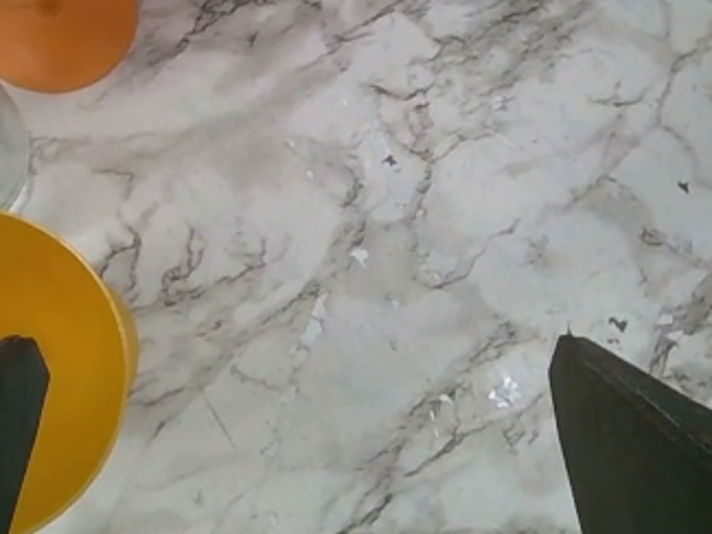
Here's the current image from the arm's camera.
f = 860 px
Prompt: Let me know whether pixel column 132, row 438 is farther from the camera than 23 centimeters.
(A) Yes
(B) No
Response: A

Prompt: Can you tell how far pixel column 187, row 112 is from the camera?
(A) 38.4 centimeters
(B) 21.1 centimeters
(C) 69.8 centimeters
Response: A

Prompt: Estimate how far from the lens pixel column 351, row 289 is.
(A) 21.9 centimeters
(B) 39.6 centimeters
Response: B

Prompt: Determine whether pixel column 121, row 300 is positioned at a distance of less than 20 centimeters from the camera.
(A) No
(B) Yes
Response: A

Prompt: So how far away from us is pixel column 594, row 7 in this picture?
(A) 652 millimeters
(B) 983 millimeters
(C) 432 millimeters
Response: C

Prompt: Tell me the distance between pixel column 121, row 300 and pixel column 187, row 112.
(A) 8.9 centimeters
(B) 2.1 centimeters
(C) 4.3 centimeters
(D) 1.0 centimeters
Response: A

